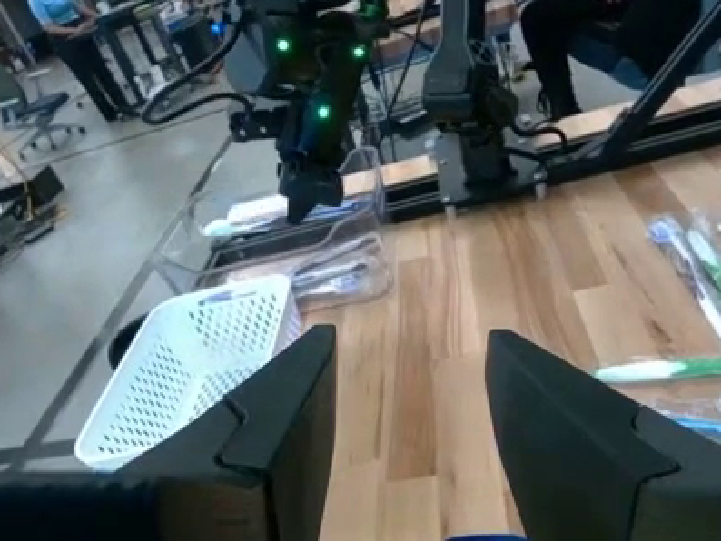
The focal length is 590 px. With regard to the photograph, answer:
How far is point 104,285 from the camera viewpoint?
296.2 centimetres

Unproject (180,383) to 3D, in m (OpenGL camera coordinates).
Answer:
(-0.175, -0.111, -0.575)

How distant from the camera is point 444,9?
0.63 m

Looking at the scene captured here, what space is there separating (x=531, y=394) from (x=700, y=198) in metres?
0.60

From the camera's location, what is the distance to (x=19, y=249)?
3797 millimetres

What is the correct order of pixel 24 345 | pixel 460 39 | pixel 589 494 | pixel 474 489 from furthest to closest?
pixel 24 345 → pixel 460 39 → pixel 474 489 → pixel 589 494

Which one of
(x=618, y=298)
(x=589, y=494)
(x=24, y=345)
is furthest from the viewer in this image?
(x=24, y=345)

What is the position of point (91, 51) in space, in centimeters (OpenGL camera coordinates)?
(-239.6, 195.2, -519.1)

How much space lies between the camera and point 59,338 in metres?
2.65

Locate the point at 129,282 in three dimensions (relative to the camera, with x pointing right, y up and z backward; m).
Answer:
(-1.130, -0.058, -2.882)

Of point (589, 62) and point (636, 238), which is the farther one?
point (589, 62)

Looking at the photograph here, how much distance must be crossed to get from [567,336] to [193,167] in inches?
149.14

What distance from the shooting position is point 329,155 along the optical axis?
0.53 metres

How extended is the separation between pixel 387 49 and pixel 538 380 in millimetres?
1665

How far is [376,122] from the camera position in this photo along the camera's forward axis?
9.023ft

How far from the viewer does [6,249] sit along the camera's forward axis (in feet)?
12.58

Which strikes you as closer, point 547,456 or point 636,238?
point 547,456

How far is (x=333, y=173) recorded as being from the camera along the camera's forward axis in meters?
0.52

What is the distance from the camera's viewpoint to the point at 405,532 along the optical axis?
0.39 meters

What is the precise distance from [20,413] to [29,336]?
1.991 ft

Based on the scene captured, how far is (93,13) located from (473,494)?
5.85m

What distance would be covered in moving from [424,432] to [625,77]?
1871 millimetres
